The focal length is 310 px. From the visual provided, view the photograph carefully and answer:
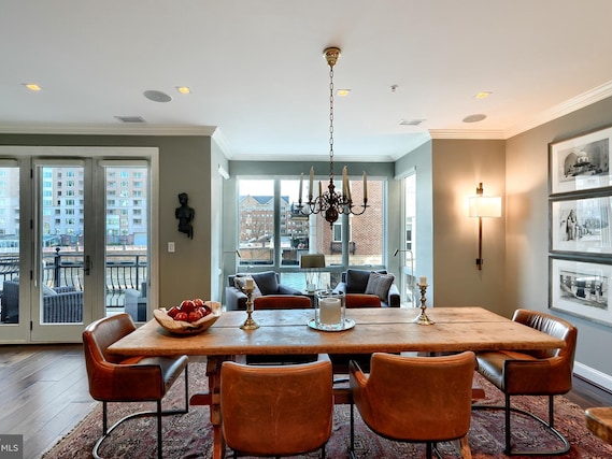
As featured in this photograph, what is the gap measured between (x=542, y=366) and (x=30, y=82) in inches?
173

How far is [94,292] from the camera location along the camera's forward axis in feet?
12.6

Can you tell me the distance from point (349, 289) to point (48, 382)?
3.72 m

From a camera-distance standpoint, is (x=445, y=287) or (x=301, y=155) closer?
(x=445, y=287)

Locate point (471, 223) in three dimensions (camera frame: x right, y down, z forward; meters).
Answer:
(2.13, -0.08, 4.16)

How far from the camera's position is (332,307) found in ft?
6.70

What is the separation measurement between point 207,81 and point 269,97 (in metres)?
0.61

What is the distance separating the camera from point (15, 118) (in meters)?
3.46

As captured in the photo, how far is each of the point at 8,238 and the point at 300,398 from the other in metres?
4.46

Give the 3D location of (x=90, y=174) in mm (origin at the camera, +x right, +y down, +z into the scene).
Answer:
(-2715, -692, 3845)

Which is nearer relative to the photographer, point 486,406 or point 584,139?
point 486,406

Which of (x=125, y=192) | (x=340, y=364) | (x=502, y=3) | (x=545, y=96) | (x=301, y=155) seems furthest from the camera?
(x=301, y=155)

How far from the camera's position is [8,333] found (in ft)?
12.4

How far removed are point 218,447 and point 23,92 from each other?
3454mm

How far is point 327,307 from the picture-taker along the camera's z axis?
2.04 m

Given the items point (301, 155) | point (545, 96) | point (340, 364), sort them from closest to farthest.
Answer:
point (340, 364)
point (545, 96)
point (301, 155)

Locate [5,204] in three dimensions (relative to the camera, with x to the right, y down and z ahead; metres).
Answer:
(-3.77, -0.31, 3.78)

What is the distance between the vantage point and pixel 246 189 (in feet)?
18.1

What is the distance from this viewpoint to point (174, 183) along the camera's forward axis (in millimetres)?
3821

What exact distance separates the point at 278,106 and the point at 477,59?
1788 mm

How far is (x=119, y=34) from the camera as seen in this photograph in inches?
79.0

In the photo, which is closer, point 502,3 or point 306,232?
point 502,3

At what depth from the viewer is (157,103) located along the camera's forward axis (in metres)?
3.12
